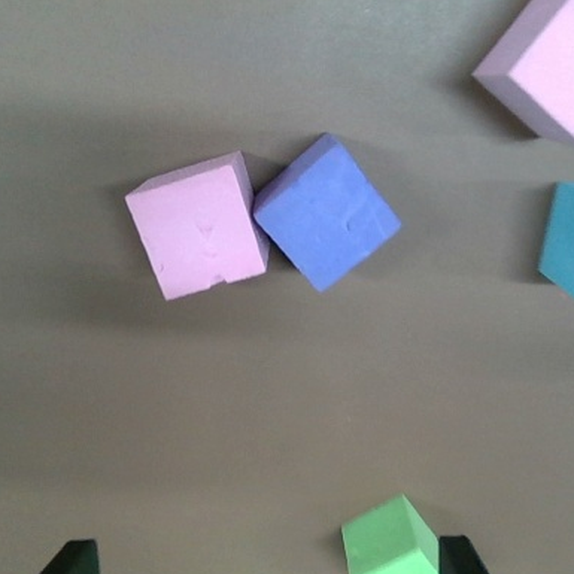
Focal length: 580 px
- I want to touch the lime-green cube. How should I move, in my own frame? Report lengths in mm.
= 74 right, 137 down and 249 forward
